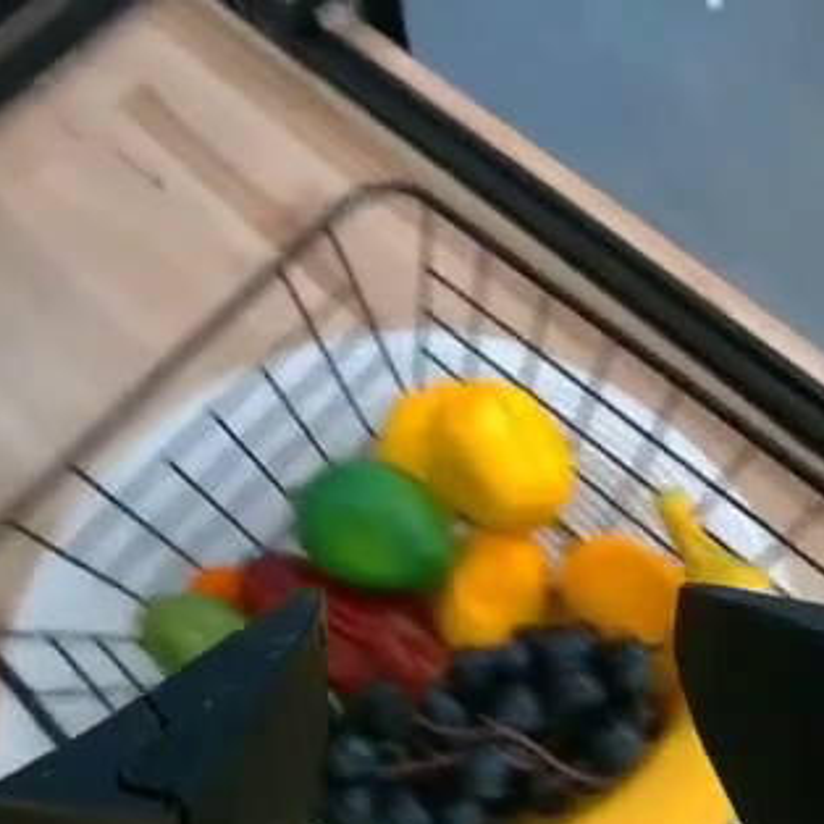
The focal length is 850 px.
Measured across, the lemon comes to 6 cm.
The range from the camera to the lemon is 33 cm.
